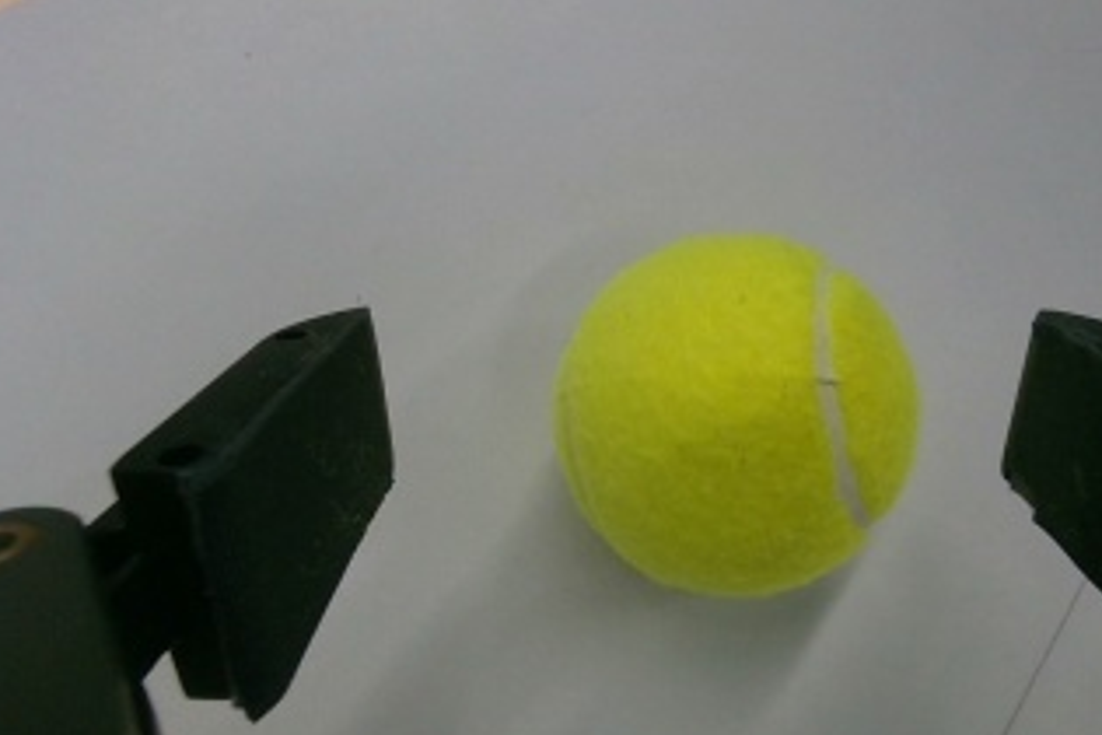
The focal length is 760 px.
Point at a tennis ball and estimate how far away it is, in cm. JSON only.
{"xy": [739, 414], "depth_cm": 11.2}
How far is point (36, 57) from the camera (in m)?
0.195
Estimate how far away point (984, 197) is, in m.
0.226
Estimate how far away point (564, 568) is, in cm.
15.9
